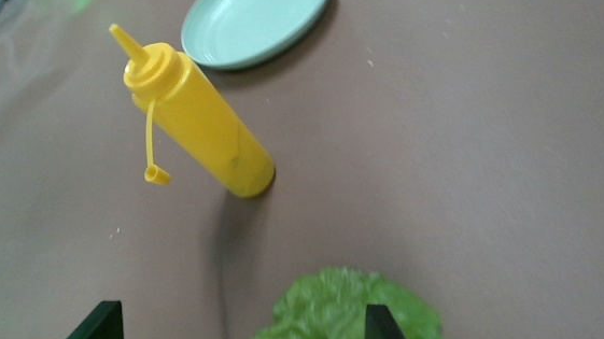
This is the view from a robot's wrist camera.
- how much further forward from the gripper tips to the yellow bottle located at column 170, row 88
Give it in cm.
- ~11.5cm
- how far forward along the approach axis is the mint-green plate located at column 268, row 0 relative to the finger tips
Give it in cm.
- ~37.8cm
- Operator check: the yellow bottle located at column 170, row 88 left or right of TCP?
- Left
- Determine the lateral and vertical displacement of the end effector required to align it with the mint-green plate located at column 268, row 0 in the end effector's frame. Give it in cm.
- 0.6cm right, 21.6cm up
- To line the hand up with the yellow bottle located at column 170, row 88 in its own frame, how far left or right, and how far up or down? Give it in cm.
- 5.5cm left, 9.4cm up
